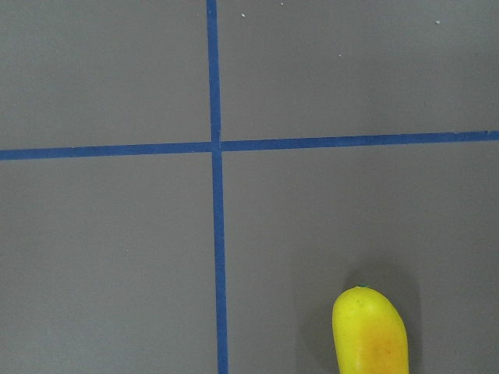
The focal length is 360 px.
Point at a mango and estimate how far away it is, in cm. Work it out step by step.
Location: (369, 336)
Opposite edges: (333, 331), (405, 328)
Apparent size = √((405 - 333)² + (331 - 328)²) = 72 px
Physical size ≈ 5.9 cm
Depth = focal length · physical size / apparent size = 360 · 5.9 / 72 = 29.5 cm
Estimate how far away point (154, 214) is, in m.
0.342
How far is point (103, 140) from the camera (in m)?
0.342
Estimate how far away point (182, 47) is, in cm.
34.2
